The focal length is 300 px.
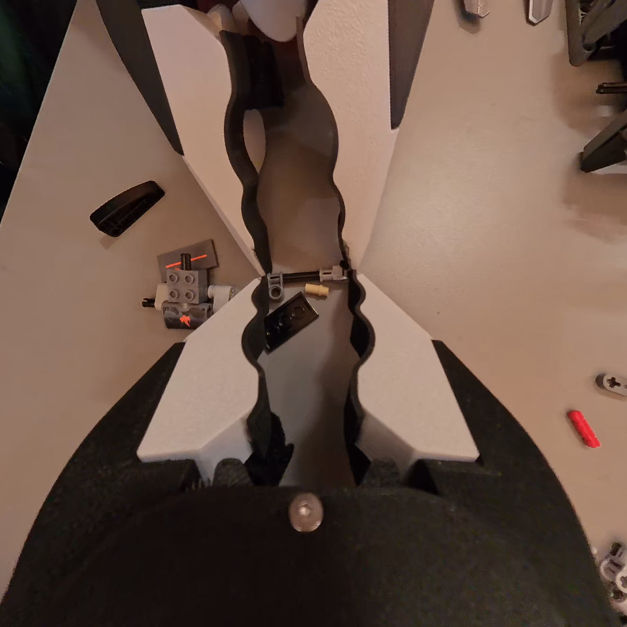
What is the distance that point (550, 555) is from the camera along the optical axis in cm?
4.9

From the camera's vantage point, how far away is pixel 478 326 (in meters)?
0.146

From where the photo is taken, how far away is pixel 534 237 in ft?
0.492

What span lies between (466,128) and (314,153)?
0.277 feet

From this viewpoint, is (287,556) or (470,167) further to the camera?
(470,167)

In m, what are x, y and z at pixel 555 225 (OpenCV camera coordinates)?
(0.122, -0.044, 0.150)

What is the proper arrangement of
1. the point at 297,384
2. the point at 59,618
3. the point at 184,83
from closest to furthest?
the point at 59,618 → the point at 184,83 → the point at 297,384

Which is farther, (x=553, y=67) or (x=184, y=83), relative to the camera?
(x=553, y=67)

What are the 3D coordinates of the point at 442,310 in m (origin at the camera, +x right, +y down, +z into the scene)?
(0.064, -0.002, 0.149)

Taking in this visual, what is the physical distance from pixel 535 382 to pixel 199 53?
0.612ft

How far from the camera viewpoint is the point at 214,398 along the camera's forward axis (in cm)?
7.4

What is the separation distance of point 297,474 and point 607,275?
0.580ft

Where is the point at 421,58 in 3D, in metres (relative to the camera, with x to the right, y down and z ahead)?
(0.063, -0.149, 0.171)

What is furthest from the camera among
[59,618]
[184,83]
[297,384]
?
[297,384]

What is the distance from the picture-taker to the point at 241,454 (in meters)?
0.071

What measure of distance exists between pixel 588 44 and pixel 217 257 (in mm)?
224

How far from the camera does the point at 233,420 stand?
0.224ft

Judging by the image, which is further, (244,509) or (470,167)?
(470,167)

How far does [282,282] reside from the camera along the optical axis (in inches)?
5.99

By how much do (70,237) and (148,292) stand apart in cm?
6.2

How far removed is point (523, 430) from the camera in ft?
0.223

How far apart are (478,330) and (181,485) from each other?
140mm

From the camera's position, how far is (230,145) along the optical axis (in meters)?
0.109
